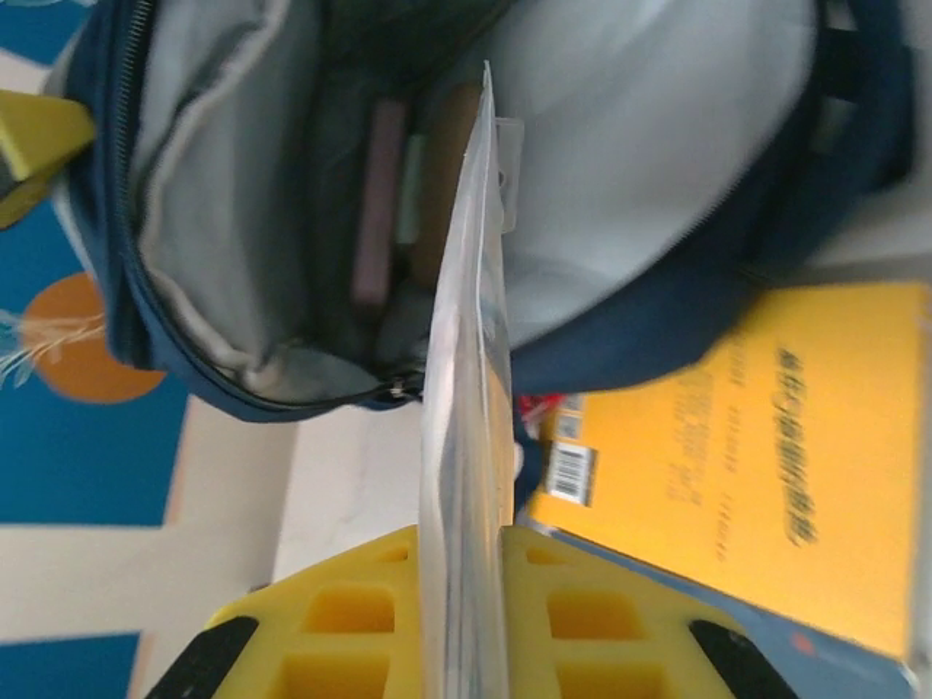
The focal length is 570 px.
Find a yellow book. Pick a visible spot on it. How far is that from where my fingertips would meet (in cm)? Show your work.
Where the fingertips would meet: at (471, 554), depth: about 9.4 cm
Yellow book: at (755, 474), depth: about 26.5 cm
Ahead = object depth - fingertip depth = 26.5 - 9.4 = 17.1 cm
Right of the fingertips: about 13.5 cm
Down from the fingertips: about 2.4 cm
Total distance = sqrt(ahead^2 + right^2 + down^2) = sqrt(17.1^2 + 13.5^2 + 2.4^2) = 21.9 cm
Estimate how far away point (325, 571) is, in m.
0.07
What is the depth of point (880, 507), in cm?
22.5
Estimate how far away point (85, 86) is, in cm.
22.9
